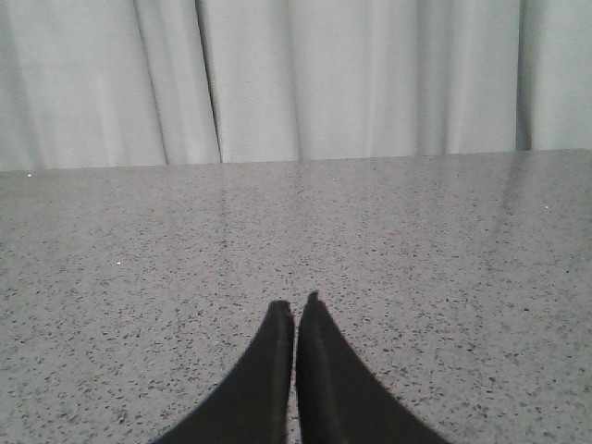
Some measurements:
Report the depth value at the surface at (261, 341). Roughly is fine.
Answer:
9 cm
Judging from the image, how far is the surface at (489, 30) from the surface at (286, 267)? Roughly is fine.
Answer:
41 cm
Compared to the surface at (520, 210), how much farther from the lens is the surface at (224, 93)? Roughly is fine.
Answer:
15 cm
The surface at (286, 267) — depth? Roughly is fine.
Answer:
34 cm
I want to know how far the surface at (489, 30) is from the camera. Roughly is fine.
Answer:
55 cm
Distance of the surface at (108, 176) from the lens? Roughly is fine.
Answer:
57 cm
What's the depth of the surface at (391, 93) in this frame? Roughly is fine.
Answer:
57 cm
